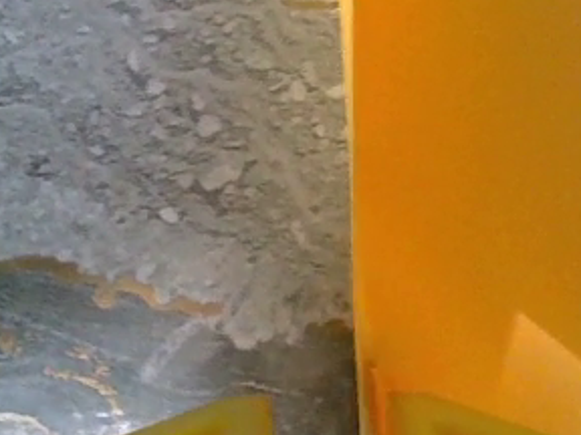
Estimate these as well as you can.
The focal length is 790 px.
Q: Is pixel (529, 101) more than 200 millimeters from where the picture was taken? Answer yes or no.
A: no
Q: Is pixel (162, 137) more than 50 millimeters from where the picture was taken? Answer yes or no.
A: yes
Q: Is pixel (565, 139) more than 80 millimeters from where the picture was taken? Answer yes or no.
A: yes
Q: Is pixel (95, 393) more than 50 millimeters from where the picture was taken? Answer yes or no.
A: yes
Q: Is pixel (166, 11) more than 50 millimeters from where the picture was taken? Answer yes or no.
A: yes
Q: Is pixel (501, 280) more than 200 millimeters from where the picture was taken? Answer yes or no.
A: no
